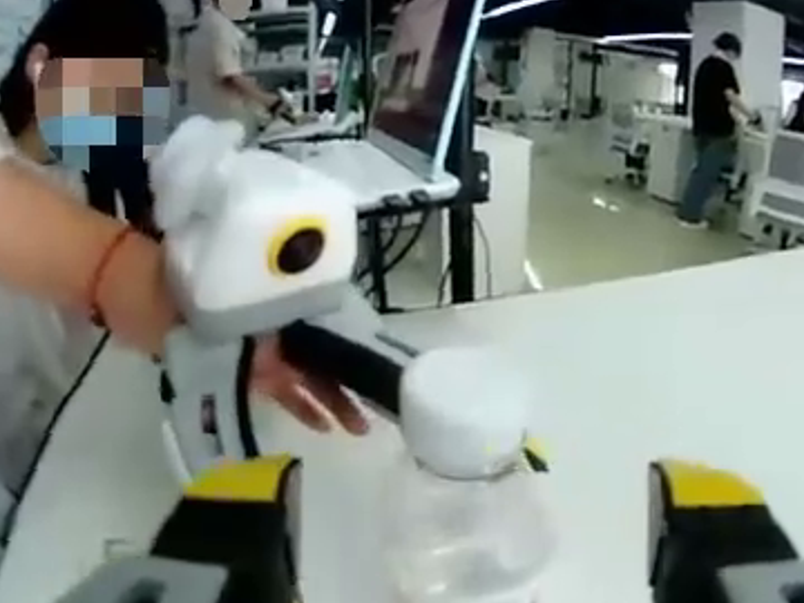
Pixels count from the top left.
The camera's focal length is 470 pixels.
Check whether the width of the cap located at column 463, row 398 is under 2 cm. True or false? false
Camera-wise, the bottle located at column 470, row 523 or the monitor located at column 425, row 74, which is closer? bottle
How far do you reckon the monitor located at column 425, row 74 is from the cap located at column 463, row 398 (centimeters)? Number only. 44
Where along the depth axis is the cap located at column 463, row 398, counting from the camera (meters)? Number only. 0.11
